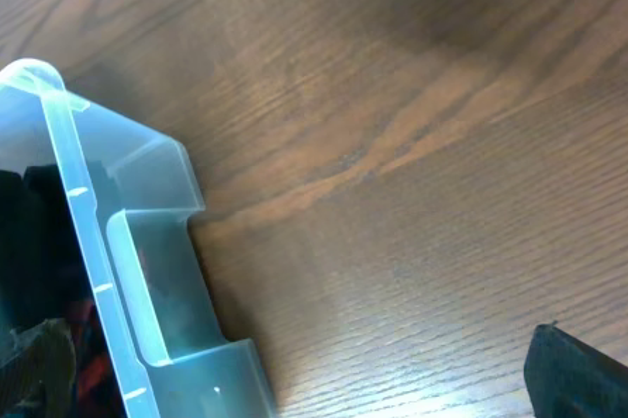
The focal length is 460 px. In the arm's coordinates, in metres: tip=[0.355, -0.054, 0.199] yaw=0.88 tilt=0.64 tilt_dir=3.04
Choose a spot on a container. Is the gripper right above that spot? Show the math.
Container: pixel (24, 124)
Going straight down, the gripper lands at: (428, 276)
Error right in the picture ~ -0.226 m
Error up in the picture ~ 0.092 m
Picture right, in the arm's axes = (cos(yaw), sin(yaw)) = (cos(0.88), sin(0.88)) = (0.637, 0.771)
Picture up, in the arm's axes = (-sin(yaw), cos(yaw)) = (-0.771, 0.637)
Move = error right * picture right + error up * picture up = -0.226 * (0.637, 0.771) + 0.092 * (-0.771, 0.637) = (-0.215, -0.116) m
New position = tip + move = (0.355, -0.054) + (-0.215, -0.116) = (0.140, -0.170) m
Distance to move = sqrt((-0.215)**2 + (-0.116)**2) = 0.244 m
Lined up (within 0.02 m)? 0.244 >= 0.02, so no
